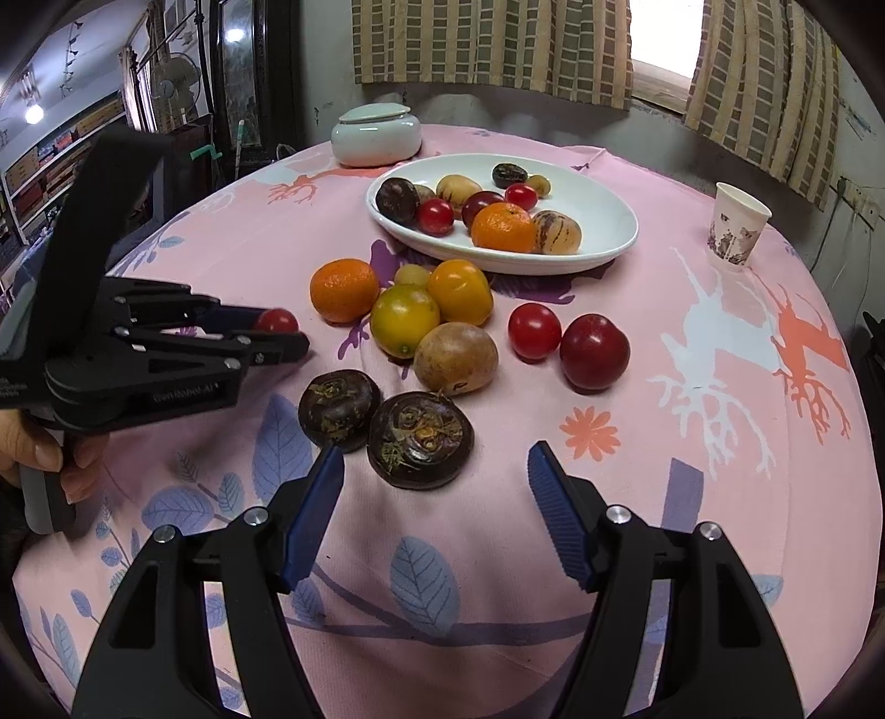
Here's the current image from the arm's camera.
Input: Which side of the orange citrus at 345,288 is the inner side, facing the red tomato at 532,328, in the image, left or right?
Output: right
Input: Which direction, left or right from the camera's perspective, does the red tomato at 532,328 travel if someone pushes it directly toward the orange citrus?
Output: left
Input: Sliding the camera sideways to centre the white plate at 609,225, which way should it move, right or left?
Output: right
